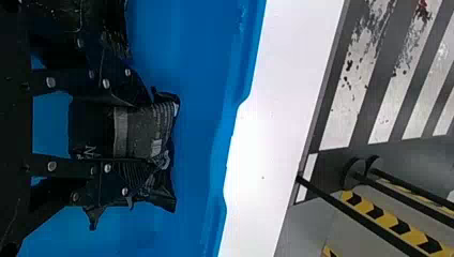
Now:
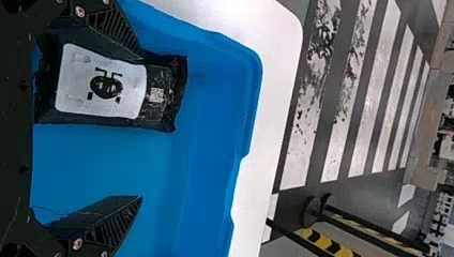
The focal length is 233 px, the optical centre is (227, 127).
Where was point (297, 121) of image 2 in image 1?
[345, 73]
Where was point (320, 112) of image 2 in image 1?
[375, 64]
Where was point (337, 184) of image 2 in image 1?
[388, 147]
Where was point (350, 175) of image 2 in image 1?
[405, 137]
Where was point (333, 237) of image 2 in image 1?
[376, 202]
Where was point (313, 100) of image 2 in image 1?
[368, 47]
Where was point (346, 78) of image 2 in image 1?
[416, 19]
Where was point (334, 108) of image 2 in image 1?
[394, 58]
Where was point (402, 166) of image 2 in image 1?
out of view
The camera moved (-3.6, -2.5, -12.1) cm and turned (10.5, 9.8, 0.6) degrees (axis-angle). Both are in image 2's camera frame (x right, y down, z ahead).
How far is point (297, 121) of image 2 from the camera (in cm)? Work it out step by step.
In image 1: (345, 73)
Lens distortion: small
Without the rotation = (345, 73) rotated by (-10.5, -9.8, -0.6) degrees = (296, 118)
Shift in y = 118 - 121 = -3 px, too small to triangulate
Depth by eye ≈ 186.8 cm
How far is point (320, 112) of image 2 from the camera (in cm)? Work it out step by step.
In image 1: (375, 64)
Lens distortion: small
Without the rotation = (375, 64) rotated by (-10.5, -9.8, -0.6) degrees = (320, 110)
Shift in y = 110 - 112 = -2 px, too small to triangulate
Depth by eye ≈ 210.0 cm
